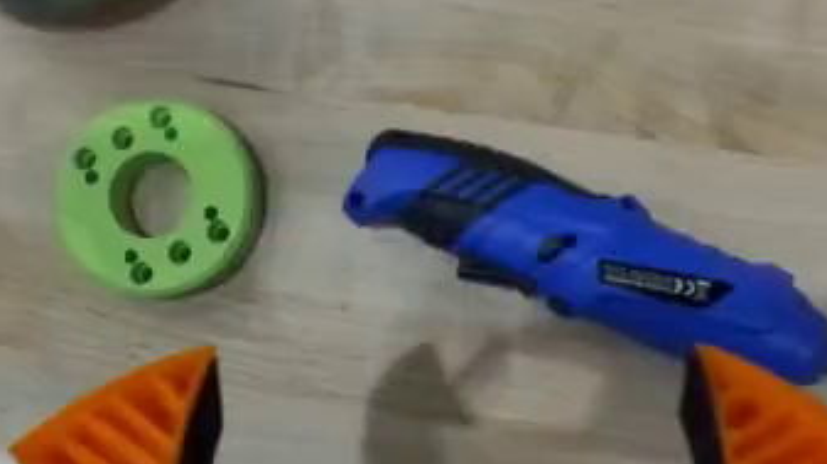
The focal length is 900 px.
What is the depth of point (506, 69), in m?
0.399
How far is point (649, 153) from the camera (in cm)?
39.1
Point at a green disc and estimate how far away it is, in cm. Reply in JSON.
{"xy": [170, 263], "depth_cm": 38.8}
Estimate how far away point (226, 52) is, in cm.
41.2
